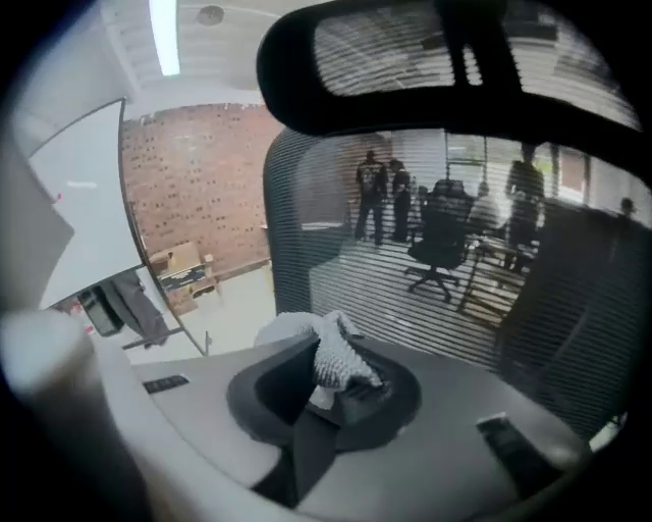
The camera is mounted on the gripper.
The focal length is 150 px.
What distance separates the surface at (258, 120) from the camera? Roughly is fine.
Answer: 158 cm
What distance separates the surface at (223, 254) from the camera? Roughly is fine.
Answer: 187 cm
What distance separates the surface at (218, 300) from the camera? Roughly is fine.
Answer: 139 cm
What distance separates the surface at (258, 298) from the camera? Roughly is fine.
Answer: 158 cm
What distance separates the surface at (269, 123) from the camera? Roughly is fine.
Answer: 168 cm
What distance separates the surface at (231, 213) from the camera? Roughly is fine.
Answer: 180 cm
